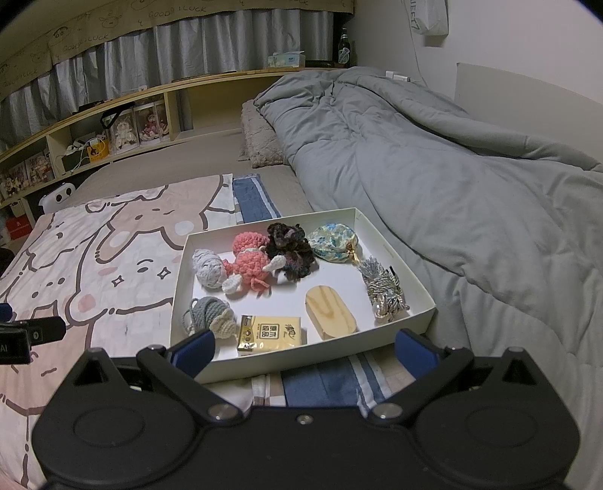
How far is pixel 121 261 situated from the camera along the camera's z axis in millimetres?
485

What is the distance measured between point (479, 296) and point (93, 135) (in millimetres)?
1763

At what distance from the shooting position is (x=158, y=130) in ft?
3.68

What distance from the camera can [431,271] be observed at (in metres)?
0.34

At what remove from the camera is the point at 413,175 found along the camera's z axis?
44.7cm

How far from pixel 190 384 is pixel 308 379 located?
0.838ft

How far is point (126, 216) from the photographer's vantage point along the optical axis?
0.63 m

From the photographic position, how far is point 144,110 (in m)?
1.06

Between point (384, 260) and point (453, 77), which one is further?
point (453, 77)

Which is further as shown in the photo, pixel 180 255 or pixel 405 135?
pixel 405 135

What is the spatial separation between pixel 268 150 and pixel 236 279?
653 millimetres

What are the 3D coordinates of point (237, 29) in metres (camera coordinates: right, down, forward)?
(-0.382, -1.253, 1.089)

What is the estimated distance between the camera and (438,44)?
0.74 meters

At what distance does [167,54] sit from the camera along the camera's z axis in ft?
3.48

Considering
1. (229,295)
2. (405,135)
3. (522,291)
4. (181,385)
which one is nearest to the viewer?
(181,385)

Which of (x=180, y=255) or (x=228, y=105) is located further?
(x=228, y=105)

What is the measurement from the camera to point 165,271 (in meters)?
0.46

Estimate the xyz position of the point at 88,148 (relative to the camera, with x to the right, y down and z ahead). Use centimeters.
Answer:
(-113.5, -58.8, 102.8)

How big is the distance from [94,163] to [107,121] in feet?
0.75

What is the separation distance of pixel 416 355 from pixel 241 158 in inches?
40.25

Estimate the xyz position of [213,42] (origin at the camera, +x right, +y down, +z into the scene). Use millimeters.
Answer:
(-519, -1192, 1114)

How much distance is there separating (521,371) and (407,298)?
1.028ft

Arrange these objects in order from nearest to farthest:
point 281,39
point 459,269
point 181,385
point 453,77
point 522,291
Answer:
point 181,385, point 522,291, point 459,269, point 453,77, point 281,39
